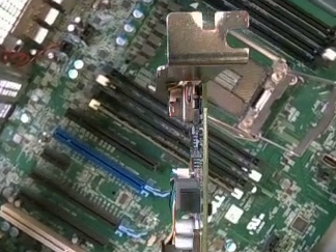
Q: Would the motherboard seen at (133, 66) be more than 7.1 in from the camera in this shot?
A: yep
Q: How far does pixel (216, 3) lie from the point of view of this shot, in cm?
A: 35.0 cm
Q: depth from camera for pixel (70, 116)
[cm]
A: 34.5 cm
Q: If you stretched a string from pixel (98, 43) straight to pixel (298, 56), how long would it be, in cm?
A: 16.7 cm
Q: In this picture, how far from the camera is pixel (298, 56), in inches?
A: 13.6 in
